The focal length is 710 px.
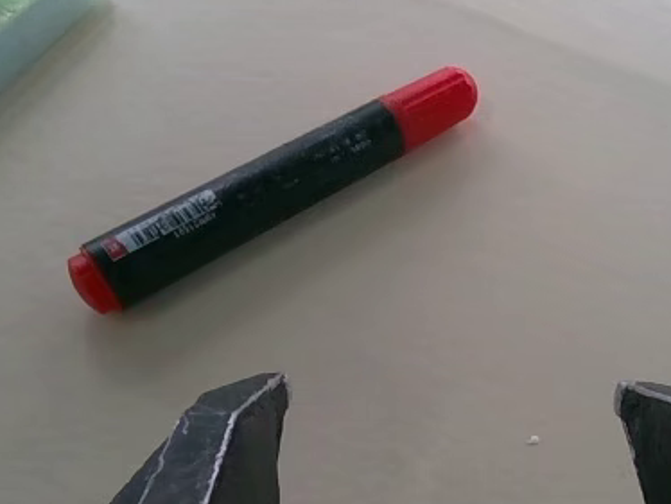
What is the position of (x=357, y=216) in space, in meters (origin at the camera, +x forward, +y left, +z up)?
(0.176, -0.006, 0.009)

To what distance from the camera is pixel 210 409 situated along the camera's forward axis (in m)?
0.078

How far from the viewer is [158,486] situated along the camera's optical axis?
0.219 feet

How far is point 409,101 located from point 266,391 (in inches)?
4.59

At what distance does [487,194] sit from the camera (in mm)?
177

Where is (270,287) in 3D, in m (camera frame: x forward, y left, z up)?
(0.164, 0.015, -0.008)

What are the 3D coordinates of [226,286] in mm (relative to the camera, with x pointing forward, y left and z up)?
(167, 25, -8)

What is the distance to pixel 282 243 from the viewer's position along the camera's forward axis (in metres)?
0.174

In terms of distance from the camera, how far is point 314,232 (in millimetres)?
174

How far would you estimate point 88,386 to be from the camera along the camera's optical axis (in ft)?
0.502

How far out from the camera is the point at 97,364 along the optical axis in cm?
15.6

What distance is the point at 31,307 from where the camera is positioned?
164mm

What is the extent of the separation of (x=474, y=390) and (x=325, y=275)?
4.5 cm

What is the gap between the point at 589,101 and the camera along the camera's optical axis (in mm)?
191
